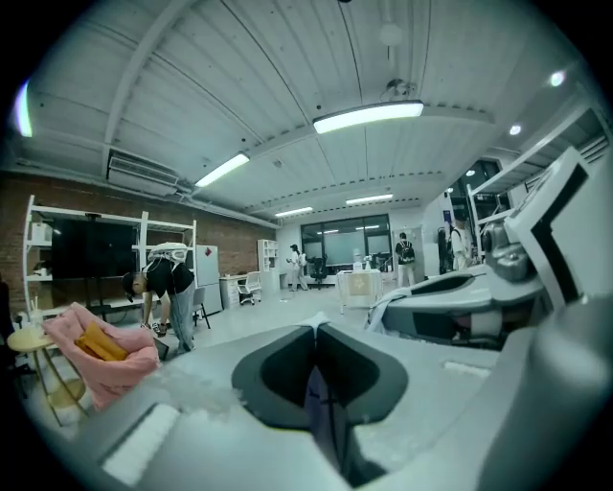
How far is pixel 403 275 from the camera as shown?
3.554m

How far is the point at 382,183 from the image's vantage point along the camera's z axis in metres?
2.912

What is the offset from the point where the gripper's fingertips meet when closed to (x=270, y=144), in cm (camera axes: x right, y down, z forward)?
(-56.8, -152.6, 161.7)

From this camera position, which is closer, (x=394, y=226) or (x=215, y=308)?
(x=215, y=308)

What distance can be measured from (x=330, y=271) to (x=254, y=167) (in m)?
4.068

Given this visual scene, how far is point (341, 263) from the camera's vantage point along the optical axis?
5074mm

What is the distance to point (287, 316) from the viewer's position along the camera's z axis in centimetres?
258.1

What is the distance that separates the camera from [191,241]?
2500 mm

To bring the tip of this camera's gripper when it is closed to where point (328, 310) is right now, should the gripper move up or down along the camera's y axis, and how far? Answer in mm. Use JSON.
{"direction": "down", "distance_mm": 1207}

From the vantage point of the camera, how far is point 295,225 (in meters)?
5.505

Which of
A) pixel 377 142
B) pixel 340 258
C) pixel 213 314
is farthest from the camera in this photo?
pixel 340 258

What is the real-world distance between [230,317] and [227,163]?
8.807 feet

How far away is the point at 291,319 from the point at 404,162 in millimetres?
3676

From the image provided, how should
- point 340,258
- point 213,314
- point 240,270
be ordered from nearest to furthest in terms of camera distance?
point 213,314 < point 240,270 < point 340,258

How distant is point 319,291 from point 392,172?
385.3cm

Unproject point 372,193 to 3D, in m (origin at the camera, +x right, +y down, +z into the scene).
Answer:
(1.731, -1.567, 3.720)

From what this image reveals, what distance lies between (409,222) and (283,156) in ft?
14.215

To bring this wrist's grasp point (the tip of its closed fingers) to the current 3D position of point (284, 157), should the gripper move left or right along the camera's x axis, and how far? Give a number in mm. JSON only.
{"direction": "left", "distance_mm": 437}

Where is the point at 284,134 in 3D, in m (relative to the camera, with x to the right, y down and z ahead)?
(-0.348, -1.563, 1.652)

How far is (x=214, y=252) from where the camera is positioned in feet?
9.085

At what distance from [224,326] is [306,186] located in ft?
10.948

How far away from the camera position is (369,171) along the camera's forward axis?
2.656m

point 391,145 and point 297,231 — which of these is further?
point 297,231

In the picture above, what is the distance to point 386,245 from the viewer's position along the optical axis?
4.613 metres

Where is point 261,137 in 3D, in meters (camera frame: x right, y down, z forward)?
(-0.688, -1.554, 1.658)

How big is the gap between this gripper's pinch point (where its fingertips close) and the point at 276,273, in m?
4.968

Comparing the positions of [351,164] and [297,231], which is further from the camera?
[297,231]
